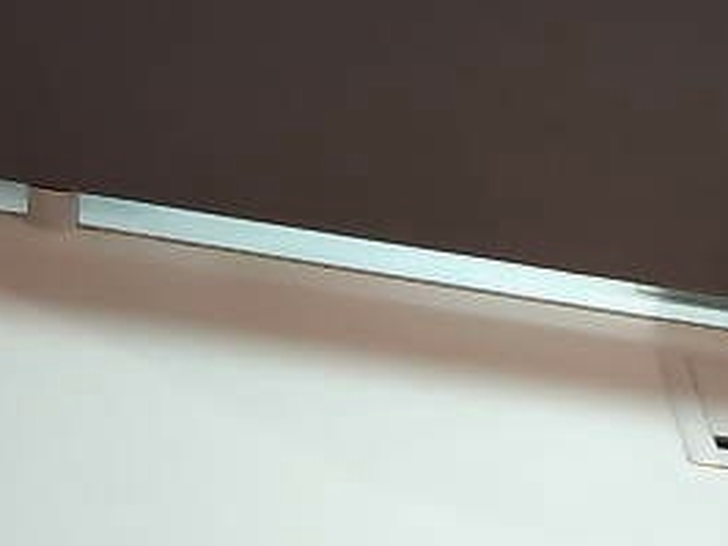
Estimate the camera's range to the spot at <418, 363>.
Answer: around 0.57 meters
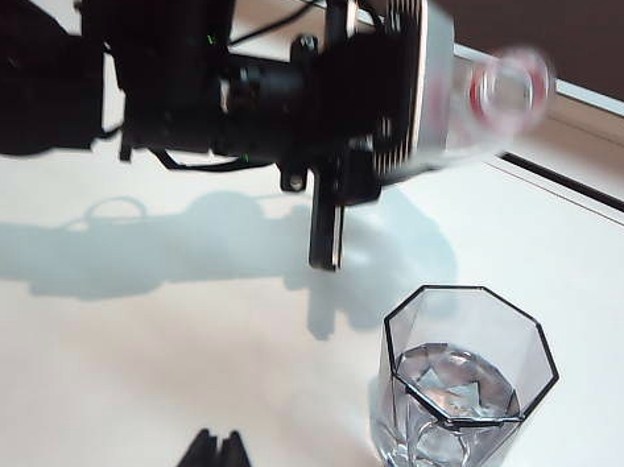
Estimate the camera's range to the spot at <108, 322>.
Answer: around 0.42 meters
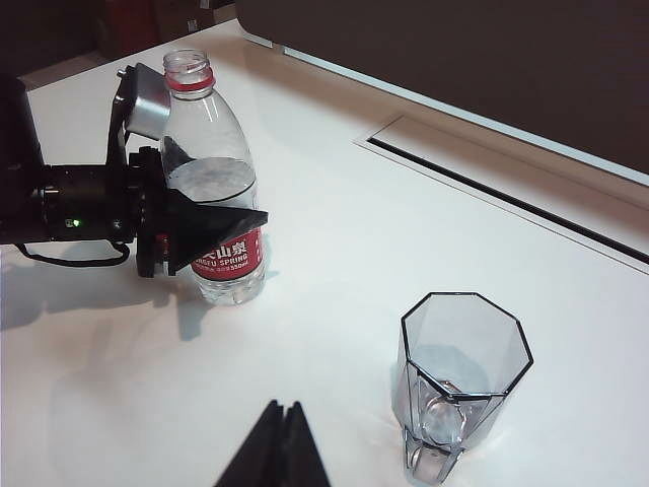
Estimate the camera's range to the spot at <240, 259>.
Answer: around 0.39 meters
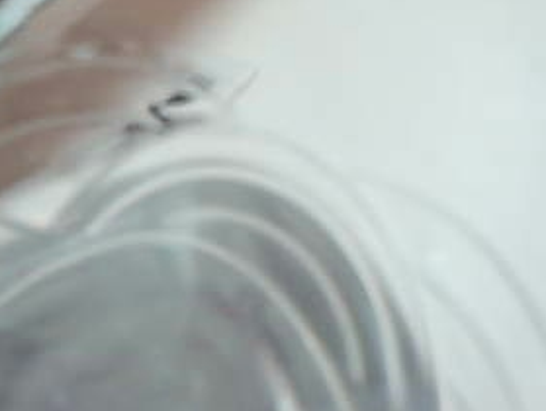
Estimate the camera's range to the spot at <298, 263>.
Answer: around 0.28 meters
